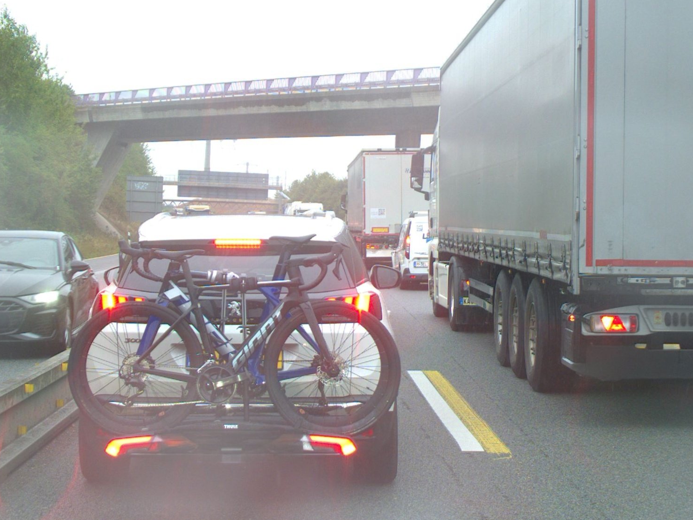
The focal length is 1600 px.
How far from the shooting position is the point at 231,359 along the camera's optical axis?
26.5 ft

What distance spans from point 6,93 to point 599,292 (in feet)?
221

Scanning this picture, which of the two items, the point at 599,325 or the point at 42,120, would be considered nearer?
the point at 599,325

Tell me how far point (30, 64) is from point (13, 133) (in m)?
9.95

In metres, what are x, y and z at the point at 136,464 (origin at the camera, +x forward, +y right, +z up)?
(7.75, -1.02, -0.98)

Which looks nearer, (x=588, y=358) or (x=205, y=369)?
(x=205, y=369)

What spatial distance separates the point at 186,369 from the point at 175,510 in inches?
27.7

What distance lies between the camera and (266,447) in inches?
306

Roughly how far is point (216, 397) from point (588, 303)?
446 centimetres

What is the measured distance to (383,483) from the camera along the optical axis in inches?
310

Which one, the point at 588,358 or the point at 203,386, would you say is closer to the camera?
the point at 203,386

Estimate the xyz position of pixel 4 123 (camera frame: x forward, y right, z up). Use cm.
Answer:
(6544, -1402, 555)

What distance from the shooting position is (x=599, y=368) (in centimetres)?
1164

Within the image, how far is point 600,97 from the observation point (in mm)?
11518

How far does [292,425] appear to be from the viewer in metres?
7.82

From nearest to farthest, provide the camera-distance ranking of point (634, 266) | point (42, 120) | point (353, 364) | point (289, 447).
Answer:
point (289, 447) → point (353, 364) → point (634, 266) → point (42, 120)

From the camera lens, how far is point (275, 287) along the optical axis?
8026mm

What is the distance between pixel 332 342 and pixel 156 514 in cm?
126

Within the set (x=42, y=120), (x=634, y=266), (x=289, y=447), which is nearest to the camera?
(x=289, y=447)

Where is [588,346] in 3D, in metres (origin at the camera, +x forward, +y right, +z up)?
(11.72, 1.77, -0.63)

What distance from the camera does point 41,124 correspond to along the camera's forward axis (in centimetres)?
7670

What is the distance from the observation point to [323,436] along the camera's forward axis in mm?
7894

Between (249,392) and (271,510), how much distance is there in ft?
1.91
